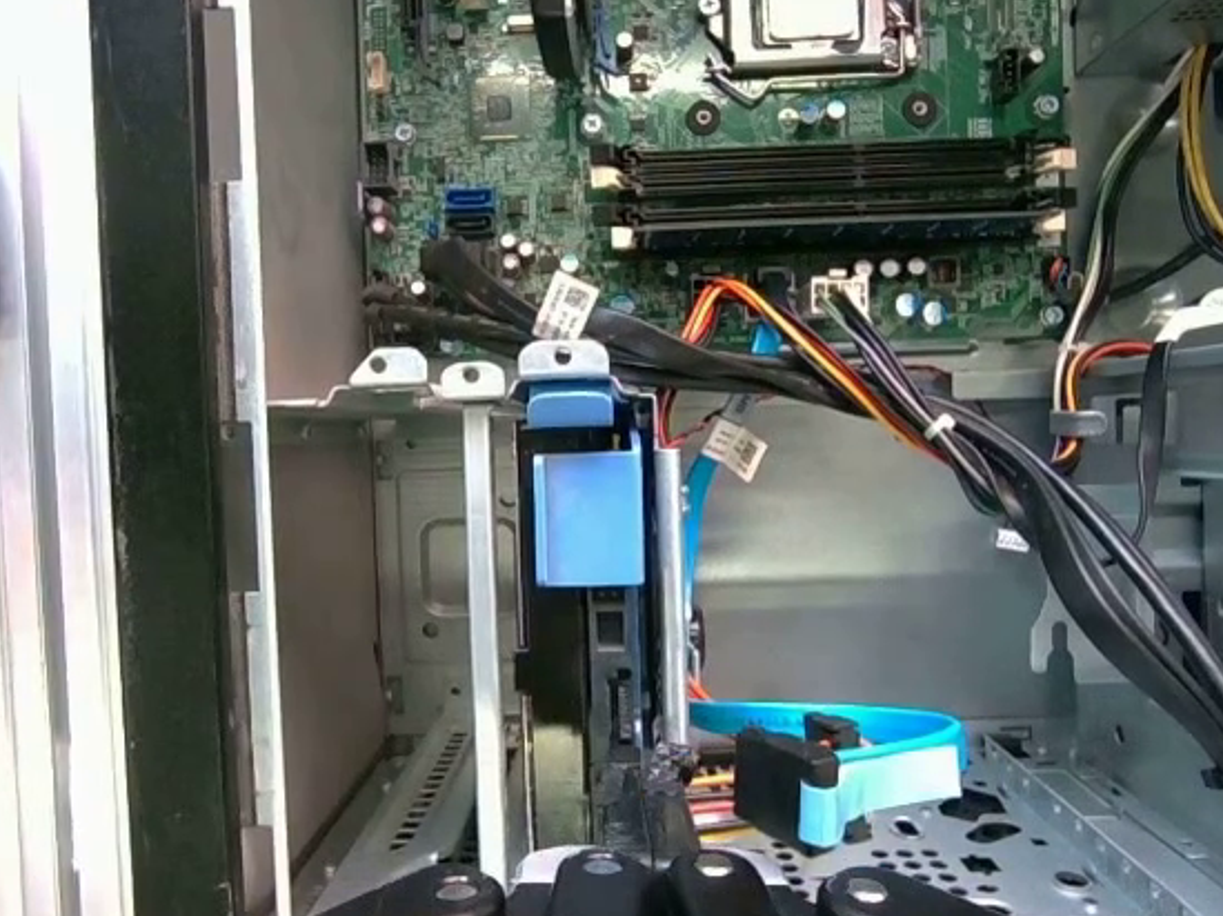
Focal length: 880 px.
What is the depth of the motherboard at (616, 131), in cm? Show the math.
Physical span ~ 24.5 cm
Edges: (363, 131), (1066, 131)
Span in the image = 1066 - 363 = 703 px
Depth = focal length * physical span / span in the image = 880 * 24.5 / 703 = 30.7 cm
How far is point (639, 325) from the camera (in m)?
0.24
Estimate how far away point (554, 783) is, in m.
0.18
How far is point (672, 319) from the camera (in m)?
0.31
